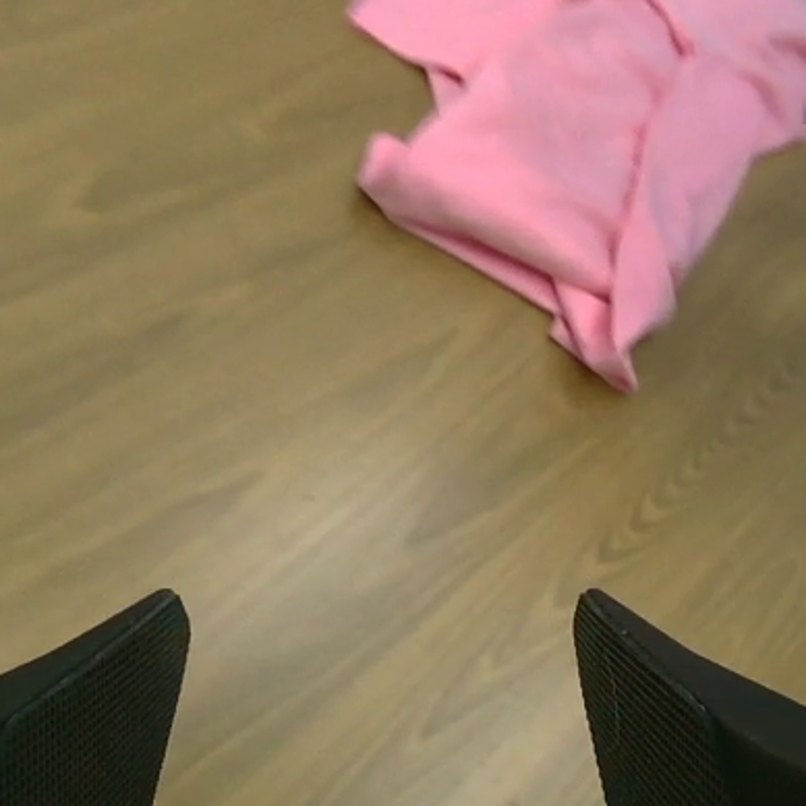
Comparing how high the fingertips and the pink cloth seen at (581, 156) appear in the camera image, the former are lower.
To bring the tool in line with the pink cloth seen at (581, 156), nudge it right.
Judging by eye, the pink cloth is 489 mm from the camera.
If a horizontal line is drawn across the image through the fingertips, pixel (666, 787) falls below it.
